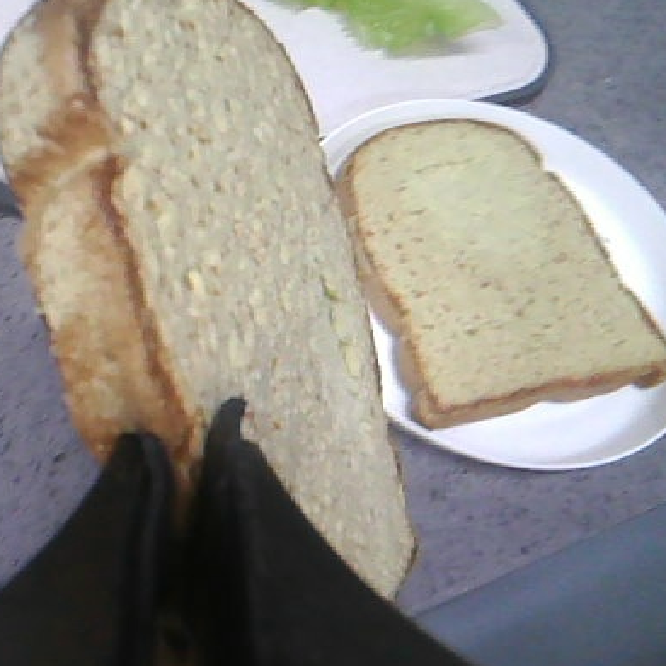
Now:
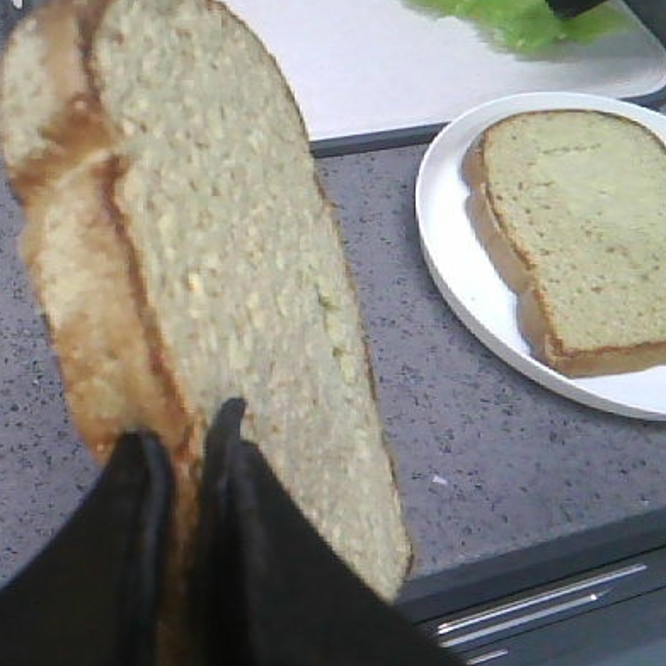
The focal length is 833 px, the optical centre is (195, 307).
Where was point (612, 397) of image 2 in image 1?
[491, 449]
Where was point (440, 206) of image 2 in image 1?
hidden
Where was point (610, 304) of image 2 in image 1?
[485, 348]
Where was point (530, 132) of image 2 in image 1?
[400, 150]
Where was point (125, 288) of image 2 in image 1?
moved
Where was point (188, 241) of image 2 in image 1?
moved
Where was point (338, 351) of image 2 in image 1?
moved
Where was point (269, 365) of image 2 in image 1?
moved
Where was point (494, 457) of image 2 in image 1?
hidden
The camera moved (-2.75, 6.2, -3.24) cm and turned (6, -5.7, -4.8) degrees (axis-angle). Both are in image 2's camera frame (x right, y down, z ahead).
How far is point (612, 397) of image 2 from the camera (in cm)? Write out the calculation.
In image 1: (491, 449)
Lens distortion: small
Corrected for the turn = (491, 449) rotated by (-6, 5.7, 4.8) degrees = (579, 579)
Parallax in y = 579 - 397 = 182 px
Pixels from centre = 579 - 307 = 272 px
Depth = (focal length * move down - pixels from centre * move ahead) / parallax = (833 * 6.2 - 272 * (-3.24)) / 182 = (5164.6 - (-881.28)) / 182 = 6045.88 / 182 = 33.2 cm
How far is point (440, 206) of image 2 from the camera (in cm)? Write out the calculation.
In image 1: hidden, so can't triangulate
Depth by eye: about 38.7 cm
